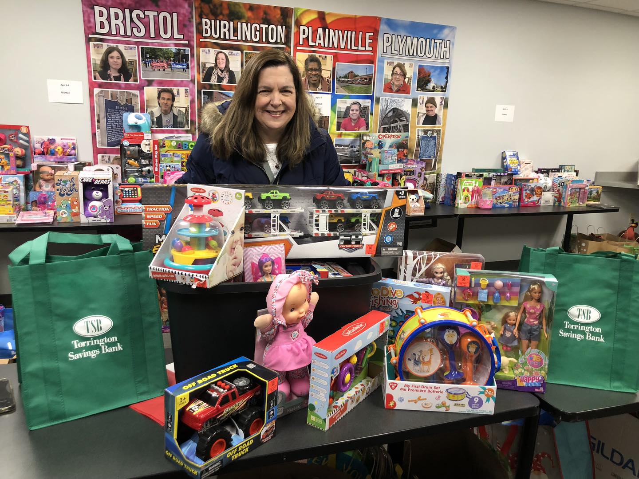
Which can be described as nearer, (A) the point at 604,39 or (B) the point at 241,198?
(B) the point at 241,198

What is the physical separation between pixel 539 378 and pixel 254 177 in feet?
3.64

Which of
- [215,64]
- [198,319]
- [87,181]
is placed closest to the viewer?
[198,319]

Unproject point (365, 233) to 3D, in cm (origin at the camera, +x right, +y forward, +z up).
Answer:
(13, 119, 2)

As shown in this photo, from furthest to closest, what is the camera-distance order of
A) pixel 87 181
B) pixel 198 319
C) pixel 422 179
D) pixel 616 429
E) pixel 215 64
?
pixel 422 179 > pixel 215 64 > pixel 87 181 > pixel 616 429 > pixel 198 319

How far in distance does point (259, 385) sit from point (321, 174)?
3.44 feet

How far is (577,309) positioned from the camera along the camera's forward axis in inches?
43.8

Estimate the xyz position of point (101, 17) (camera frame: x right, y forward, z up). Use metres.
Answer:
(-1.37, 2.75, 1.39)

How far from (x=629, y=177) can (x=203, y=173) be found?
467cm

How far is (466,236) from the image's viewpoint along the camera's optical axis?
4062 mm

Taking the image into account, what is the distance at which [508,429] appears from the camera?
1479 mm

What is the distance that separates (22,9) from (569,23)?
4221 mm

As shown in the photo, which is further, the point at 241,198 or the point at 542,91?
the point at 542,91

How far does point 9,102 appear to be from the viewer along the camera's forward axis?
106 inches

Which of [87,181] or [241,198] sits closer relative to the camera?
[241,198]

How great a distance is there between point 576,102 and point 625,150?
865 mm

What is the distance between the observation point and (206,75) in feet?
9.91

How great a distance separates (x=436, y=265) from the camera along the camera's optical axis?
132 cm

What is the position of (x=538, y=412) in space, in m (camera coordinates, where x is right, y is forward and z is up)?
(0.52, 1.03, -0.41)

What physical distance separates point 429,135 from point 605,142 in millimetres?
2031

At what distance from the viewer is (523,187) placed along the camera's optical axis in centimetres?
365

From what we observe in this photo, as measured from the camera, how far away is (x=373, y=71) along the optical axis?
338cm

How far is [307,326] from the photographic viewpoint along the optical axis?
40.9 inches
